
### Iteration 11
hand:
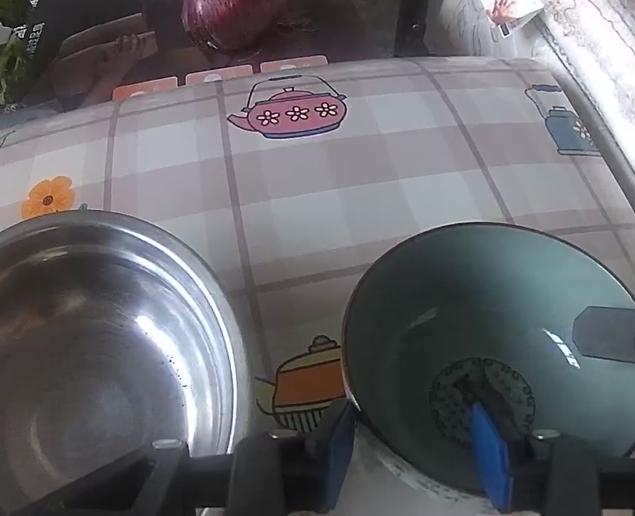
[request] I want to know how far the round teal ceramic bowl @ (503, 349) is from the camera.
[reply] 0.195m.
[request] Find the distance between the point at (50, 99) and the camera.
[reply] 0.413m.

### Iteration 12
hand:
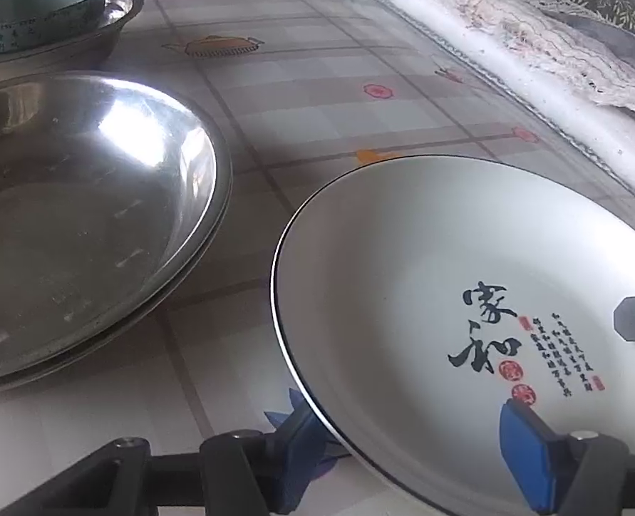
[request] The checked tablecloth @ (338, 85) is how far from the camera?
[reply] 0.360m.
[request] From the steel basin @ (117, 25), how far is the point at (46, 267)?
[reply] 0.178m.
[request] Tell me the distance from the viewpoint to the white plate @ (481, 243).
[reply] 0.223m.
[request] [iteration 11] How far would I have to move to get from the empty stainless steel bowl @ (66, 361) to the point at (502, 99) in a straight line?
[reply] 0.317m.
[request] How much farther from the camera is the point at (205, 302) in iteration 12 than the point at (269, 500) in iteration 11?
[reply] 0.127m.

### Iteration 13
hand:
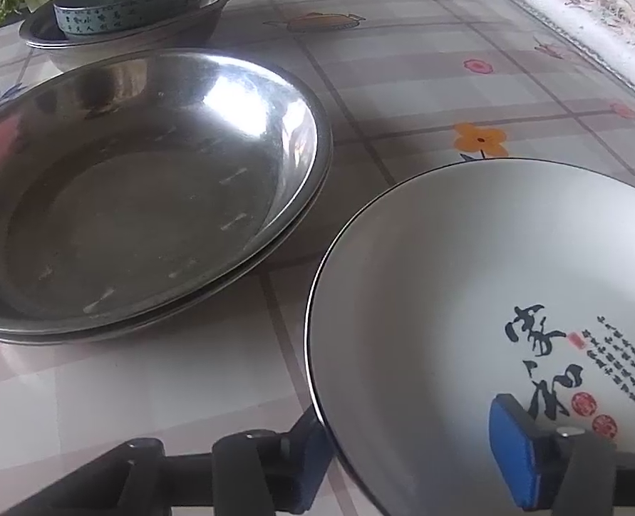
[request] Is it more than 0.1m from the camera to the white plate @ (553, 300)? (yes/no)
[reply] Yes.

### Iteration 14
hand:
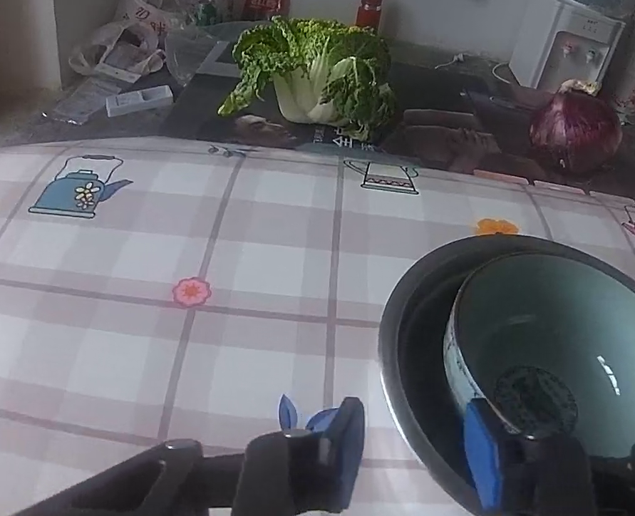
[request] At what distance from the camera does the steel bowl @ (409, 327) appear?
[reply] 0.218m.
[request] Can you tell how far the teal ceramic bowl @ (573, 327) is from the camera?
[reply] 0.236m.
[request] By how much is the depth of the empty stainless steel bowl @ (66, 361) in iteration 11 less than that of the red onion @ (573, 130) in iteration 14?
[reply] 0.237m.
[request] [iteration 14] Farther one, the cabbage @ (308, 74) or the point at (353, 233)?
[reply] The cabbage @ (308, 74).

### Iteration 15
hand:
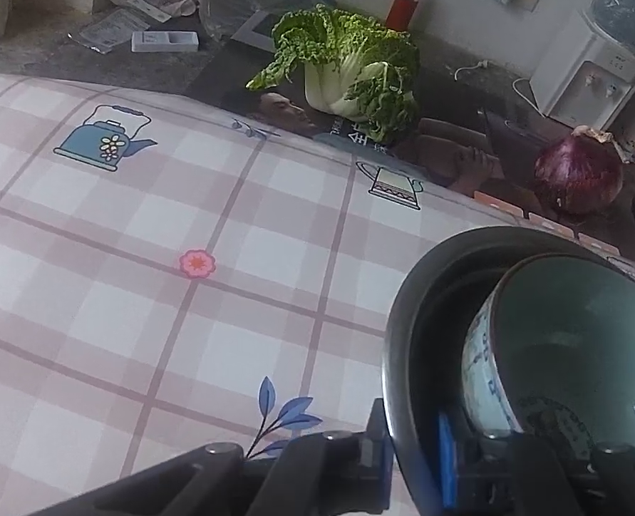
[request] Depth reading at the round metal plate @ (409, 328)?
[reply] 0.151m.
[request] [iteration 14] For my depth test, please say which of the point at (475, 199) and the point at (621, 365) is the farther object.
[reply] The point at (475, 199).
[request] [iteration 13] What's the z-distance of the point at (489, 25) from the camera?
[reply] 0.412m.
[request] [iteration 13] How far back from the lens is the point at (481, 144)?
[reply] 0.283m.
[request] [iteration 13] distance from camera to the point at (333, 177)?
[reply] 0.260m.
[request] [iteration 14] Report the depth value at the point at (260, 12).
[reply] 1.794m.
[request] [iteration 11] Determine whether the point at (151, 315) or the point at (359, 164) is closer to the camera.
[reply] The point at (151, 315).
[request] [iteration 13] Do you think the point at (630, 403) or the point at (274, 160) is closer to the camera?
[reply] The point at (630, 403).
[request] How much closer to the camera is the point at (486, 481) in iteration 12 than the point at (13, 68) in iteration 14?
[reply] 1.211m.
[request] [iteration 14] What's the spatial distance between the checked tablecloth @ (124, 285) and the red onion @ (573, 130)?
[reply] 0.420m.
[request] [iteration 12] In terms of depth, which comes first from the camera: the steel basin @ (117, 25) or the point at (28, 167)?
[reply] The point at (28, 167).
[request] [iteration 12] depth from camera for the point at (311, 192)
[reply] 0.265m.
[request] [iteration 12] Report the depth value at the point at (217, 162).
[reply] 0.211m.
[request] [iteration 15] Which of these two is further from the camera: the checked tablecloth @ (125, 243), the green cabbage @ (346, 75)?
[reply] The green cabbage.
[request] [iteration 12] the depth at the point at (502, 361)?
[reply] 0.182m.
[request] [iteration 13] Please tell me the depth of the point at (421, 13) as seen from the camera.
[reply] 0.424m.
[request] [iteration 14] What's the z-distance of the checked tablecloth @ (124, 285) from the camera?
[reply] 0.282m.
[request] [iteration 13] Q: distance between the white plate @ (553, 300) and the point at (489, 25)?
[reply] 0.314m.
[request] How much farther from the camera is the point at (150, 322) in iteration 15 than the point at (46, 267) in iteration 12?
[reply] 0.069m.
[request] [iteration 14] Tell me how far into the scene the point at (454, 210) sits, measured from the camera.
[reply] 0.356m.
